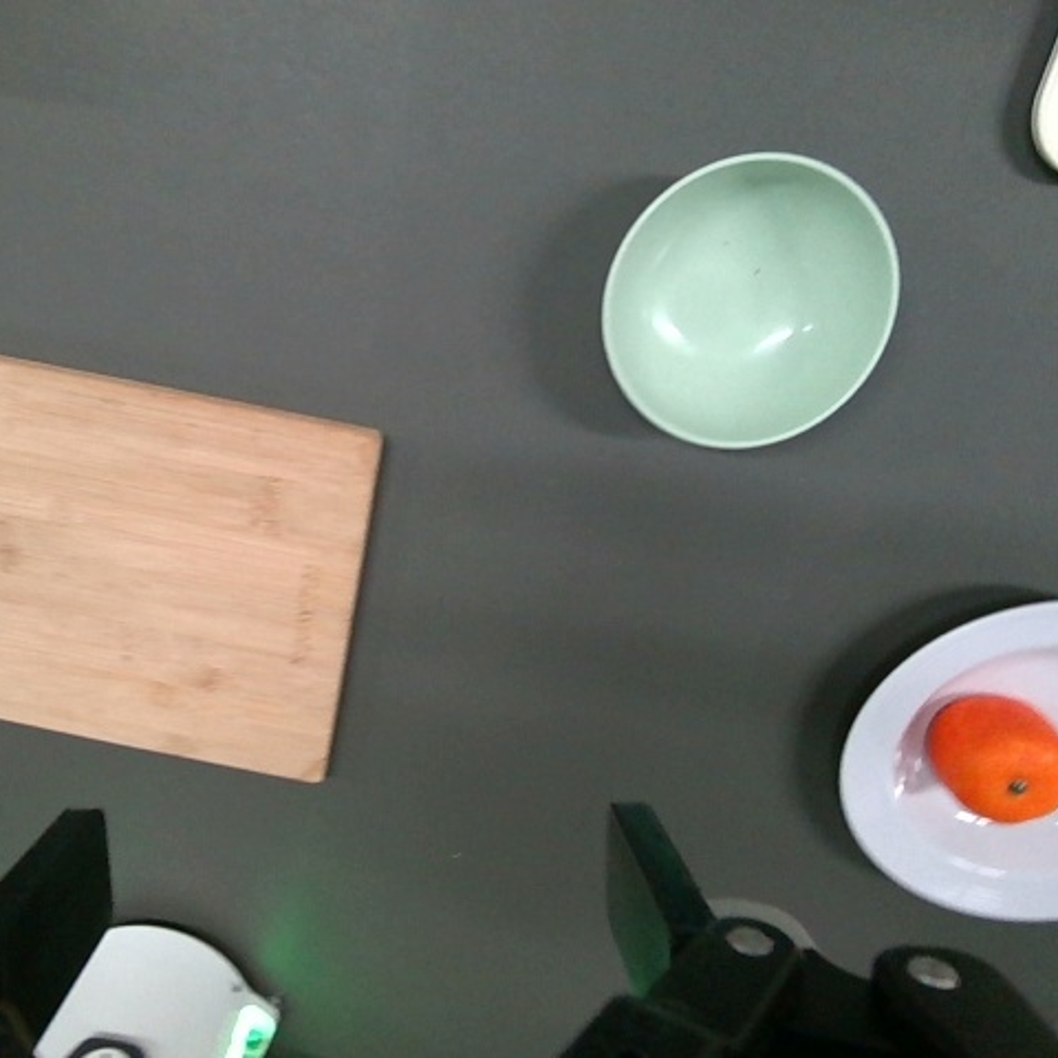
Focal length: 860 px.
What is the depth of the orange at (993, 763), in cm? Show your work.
Actual span ≈ 6.7 cm
Opposite edges: (958, 799), (1042, 715)
Span in pixels = √((1042 - 958)² + (799 - 715)²) = 119 px
Depth = focal length · actual span / span in pixels = 860 · 6.7 / 119 = 48.4 cm
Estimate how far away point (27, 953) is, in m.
0.12
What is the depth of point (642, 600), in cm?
51.1
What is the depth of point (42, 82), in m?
0.43
